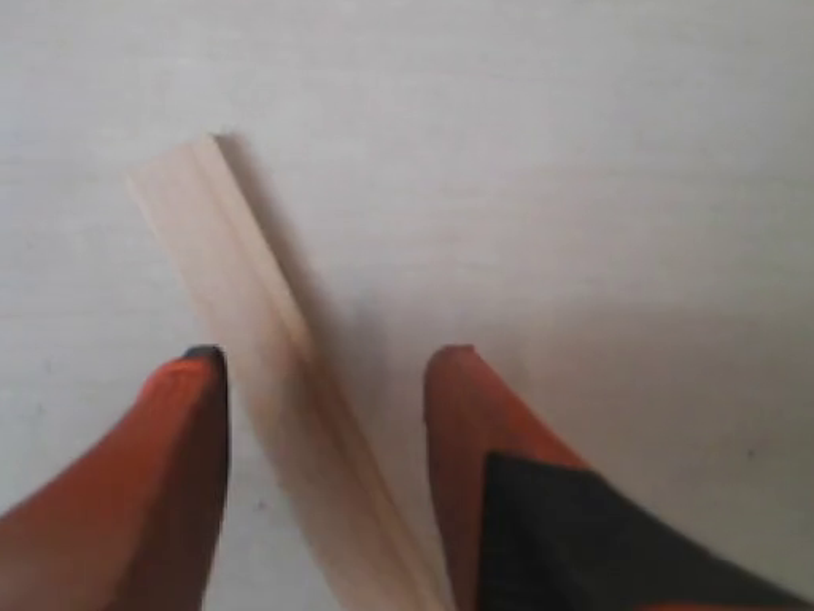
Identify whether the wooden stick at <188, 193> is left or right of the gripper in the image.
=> left
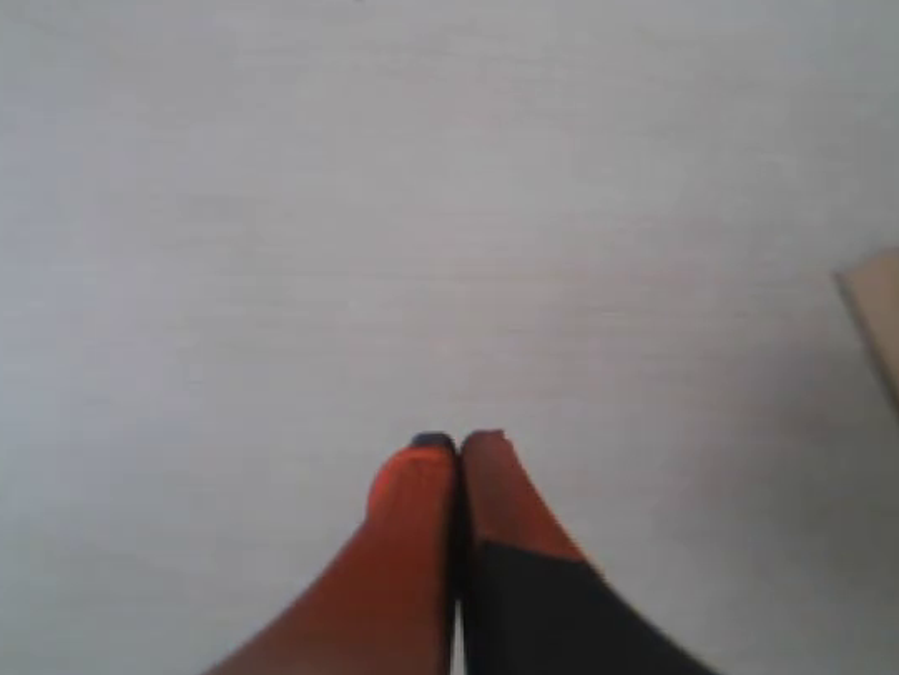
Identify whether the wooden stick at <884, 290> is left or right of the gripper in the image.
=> right
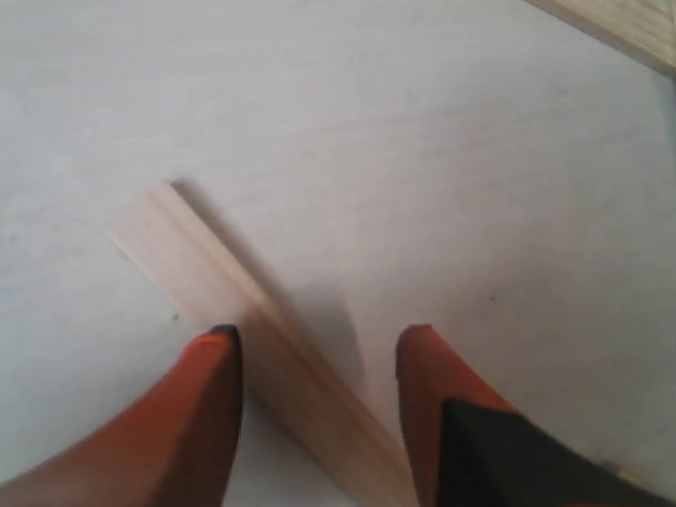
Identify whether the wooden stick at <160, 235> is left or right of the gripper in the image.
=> left
